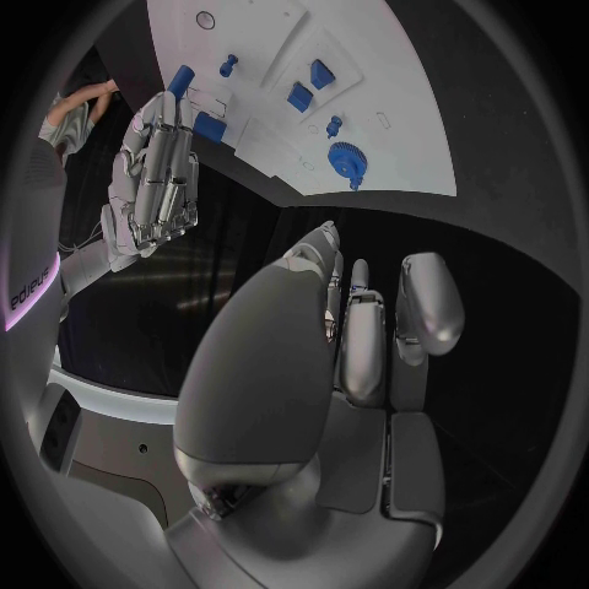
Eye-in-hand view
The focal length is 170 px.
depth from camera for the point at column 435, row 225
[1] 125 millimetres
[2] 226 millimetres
2
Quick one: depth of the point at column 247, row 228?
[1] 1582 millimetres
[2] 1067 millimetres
2
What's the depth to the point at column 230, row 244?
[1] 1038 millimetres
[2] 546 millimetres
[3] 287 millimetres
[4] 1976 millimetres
1
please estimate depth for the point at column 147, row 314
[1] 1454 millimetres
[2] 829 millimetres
2
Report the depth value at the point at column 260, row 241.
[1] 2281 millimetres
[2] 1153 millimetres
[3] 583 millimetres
2
